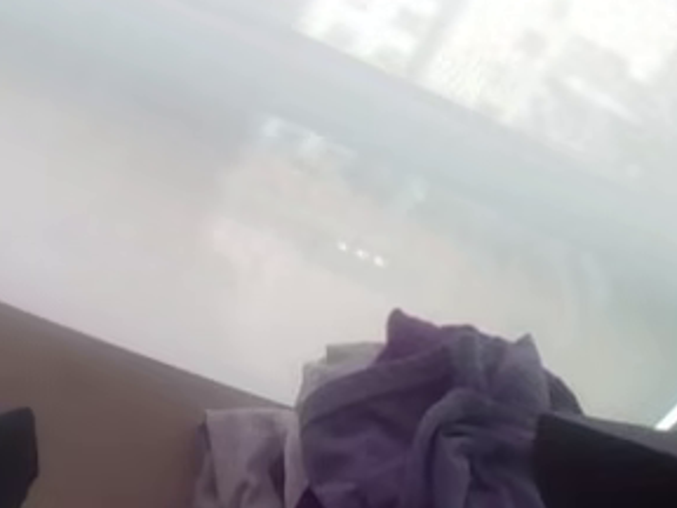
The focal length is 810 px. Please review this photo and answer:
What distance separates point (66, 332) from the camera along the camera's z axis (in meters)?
0.615

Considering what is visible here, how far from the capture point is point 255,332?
0.708 meters

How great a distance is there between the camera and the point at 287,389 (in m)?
0.680

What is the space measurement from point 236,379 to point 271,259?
12.6cm

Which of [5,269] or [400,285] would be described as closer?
[5,269]

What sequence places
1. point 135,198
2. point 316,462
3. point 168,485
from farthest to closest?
point 135,198 → point 168,485 → point 316,462

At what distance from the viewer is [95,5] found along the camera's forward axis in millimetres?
585

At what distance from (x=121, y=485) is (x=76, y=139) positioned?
29.6 centimetres

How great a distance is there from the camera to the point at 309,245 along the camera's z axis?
724mm

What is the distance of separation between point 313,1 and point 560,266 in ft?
1.098

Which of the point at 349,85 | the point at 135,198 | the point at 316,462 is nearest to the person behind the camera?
the point at 316,462

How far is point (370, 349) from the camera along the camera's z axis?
547mm

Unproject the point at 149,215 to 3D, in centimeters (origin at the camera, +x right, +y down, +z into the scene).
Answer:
(-16.8, -3.4, 70.5)

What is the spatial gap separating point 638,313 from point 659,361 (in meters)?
0.077

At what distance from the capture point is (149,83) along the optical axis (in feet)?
2.055

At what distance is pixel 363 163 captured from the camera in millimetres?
669

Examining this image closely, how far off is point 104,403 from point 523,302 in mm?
396

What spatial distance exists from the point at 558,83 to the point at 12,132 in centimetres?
45.9

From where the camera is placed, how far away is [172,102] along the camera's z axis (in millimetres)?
637

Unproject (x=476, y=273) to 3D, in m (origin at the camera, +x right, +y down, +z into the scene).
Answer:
(0.127, 0.019, 0.739)

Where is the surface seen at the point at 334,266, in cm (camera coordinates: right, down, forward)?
(-0.3, 1.2, 73.8)

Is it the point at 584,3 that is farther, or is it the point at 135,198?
the point at 135,198

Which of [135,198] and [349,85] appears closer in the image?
[349,85]
